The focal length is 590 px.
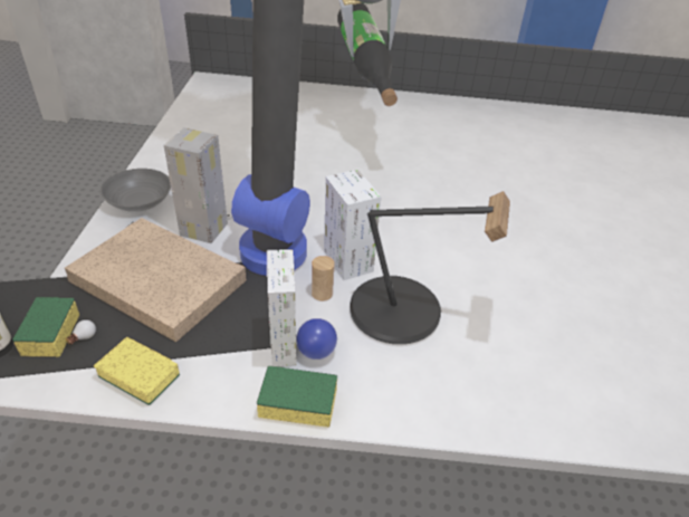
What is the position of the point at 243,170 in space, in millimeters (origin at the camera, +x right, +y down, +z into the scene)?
(-233, -204, 1366)

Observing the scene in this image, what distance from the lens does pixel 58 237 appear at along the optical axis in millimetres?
2548

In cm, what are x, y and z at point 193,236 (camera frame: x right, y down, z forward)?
(-29.6, -4.4, 116.3)

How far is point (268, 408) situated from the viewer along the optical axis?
84.5 centimetres

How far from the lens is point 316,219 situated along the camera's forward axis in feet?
4.059

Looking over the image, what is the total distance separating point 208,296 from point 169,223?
0.273m

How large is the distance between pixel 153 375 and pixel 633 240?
990mm

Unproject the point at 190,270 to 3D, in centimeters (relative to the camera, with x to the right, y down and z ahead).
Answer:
(-27.3, 2.2, 104.8)

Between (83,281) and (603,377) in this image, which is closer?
(603,377)

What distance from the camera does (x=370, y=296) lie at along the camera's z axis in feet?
3.423

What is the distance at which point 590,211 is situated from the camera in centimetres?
130.5

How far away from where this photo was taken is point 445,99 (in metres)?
1.698

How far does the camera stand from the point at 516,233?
4.037 feet

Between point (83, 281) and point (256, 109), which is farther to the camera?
point (83, 281)

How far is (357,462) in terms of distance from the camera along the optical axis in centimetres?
180.1

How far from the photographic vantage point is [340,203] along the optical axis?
1014 millimetres

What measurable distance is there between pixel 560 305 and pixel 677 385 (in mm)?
231

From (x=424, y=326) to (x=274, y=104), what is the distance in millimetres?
440

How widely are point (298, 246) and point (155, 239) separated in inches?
10.51

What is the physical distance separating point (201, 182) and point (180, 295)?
21.1cm
